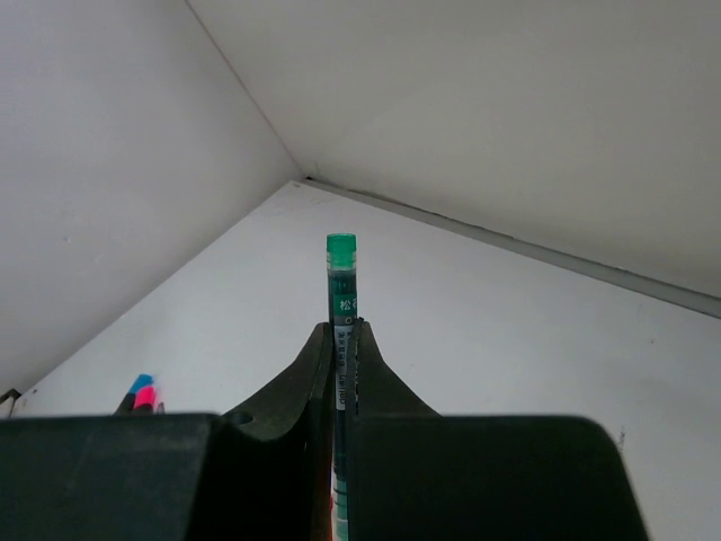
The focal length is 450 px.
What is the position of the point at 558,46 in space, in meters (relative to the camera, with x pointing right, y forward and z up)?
(0.133, 0.300, 0.155)

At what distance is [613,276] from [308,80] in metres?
0.489

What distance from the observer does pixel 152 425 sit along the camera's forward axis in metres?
0.033

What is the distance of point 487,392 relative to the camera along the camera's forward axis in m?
0.362

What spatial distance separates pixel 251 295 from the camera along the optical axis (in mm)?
683

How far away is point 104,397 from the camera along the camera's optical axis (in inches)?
26.57

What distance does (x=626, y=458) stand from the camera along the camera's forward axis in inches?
10.98

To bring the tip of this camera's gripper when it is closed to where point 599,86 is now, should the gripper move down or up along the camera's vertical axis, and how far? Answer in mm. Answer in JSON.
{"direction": "up", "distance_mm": 145}

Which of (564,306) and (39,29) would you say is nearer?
(564,306)

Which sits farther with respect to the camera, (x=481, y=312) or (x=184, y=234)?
(x=184, y=234)

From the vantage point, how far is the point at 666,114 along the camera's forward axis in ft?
0.903

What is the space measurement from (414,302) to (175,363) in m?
0.378

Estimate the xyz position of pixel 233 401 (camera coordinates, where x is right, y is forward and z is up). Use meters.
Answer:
(-0.149, 0.513, -0.148)

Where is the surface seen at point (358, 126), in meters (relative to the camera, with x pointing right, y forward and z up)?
(-0.005, 0.625, 0.206)

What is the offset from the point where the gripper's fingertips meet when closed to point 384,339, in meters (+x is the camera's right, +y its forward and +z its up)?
(0.028, 0.319, -0.050)

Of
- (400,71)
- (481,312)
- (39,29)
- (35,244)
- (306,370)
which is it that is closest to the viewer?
(306,370)

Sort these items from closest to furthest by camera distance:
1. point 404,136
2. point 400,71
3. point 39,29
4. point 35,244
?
point 400,71 < point 404,136 < point 39,29 < point 35,244

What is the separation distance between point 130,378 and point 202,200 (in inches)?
16.40

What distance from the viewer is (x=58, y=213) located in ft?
2.720

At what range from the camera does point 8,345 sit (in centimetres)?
85.3

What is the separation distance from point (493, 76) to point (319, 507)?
37.5 centimetres

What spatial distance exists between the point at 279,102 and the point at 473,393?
0.655 meters

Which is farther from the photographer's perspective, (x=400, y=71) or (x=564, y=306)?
(x=400, y=71)

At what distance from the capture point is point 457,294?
0.464 meters

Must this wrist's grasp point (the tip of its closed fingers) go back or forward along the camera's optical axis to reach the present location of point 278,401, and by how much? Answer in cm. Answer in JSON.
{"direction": "back", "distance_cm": 6.7}

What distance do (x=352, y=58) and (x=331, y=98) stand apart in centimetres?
11.9

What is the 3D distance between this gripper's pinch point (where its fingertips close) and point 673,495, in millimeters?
238
